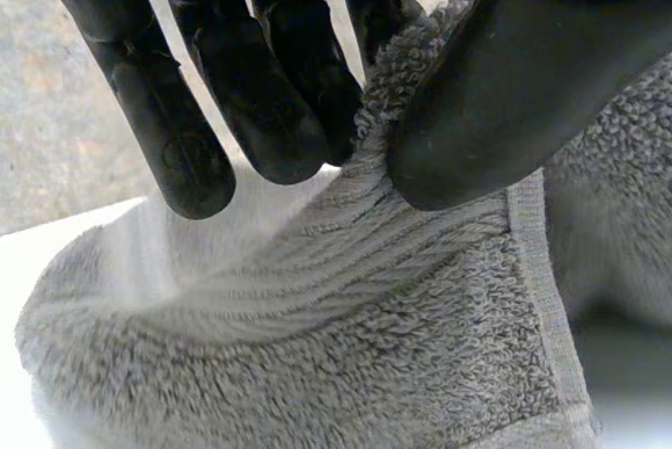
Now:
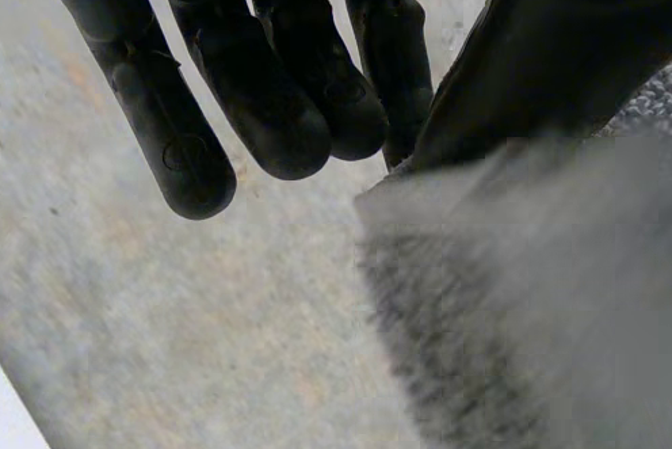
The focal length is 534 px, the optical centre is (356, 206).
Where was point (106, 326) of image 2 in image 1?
out of view
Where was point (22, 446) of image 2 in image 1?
out of view
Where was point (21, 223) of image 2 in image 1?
out of view
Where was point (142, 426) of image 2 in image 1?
out of view
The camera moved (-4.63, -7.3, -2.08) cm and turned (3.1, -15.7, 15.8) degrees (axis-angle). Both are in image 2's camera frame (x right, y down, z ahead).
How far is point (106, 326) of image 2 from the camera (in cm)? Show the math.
Match in image 1: out of view, so can't triangulate
Depth by eye ≈ 61.6 cm
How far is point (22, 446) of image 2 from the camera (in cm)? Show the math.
Match in image 1: out of view, so can't triangulate
Depth by eye ≈ 52.8 cm
